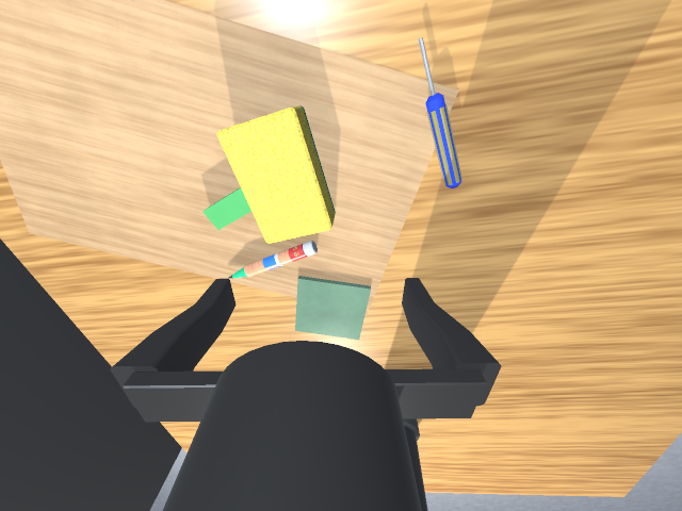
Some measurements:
So how far away from us is the tile seen at 330,307 in this picture?
32.3 cm
What depth does the camera see the block seen at 228,209 at?
25.8 cm
Depth of the sponge seen at 280,174 from the viewer?
21.6 cm
Please determine how far apart the screwdriver seen at 441,131 and the tile seen at 330,307 are.
21.5 cm
